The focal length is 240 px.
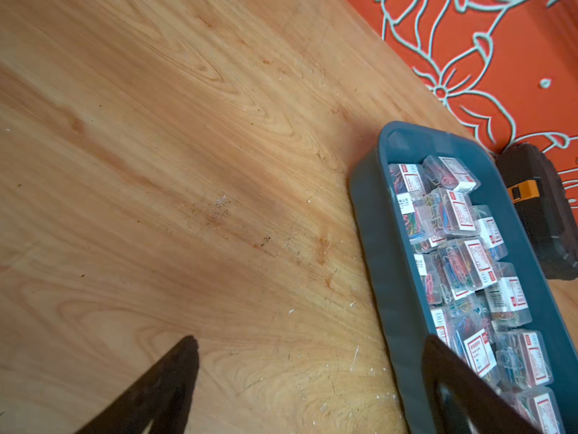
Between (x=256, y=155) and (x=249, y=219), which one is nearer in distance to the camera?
(x=249, y=219)

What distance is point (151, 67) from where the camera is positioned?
0.22 m

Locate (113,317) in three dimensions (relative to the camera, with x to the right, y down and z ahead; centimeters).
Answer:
(-10.6, 5.7, 15.9)

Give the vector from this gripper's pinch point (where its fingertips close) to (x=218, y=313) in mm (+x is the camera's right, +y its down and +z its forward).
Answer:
(-59, 17, 87)

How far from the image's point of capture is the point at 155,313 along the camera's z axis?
168 mm

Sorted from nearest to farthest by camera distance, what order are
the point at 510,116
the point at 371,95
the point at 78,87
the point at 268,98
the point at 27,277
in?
the point at 27,277, the point at 78,87, the point at 268,98, the point at 371,95, the point at 510,116

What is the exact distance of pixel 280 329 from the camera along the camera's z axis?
0.20 meters

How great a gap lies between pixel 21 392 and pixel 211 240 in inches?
4.53

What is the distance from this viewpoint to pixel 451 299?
249 millimetres

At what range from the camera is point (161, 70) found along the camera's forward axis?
0.724ft

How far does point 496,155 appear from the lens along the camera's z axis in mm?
533

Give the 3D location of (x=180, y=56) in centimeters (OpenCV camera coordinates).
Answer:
(-10.0, -14.1, 23.3)

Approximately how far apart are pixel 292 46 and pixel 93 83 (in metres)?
0.22

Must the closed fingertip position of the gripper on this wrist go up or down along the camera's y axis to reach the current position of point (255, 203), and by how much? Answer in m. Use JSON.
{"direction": "up", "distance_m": 0.059}

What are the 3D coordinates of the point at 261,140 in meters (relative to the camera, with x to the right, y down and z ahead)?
(-0.026, -0.072, 0.244)

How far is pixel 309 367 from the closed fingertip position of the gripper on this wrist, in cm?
12.1

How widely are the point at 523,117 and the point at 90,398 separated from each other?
0.73m

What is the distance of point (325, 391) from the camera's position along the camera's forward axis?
0.20 metres

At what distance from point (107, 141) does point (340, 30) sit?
14.22 inches

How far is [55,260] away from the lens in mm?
156

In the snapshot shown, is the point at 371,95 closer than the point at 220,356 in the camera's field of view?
No

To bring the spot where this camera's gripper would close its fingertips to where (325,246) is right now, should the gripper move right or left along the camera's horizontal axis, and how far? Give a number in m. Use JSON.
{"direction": "right", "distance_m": 0.029}

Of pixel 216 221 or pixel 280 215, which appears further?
pixel 280 215

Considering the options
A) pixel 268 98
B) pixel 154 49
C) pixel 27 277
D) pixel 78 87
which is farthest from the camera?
pixel 268 98

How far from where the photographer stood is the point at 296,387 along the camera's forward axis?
0.19 meters

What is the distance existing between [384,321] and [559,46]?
540mm

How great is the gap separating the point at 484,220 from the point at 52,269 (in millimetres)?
433
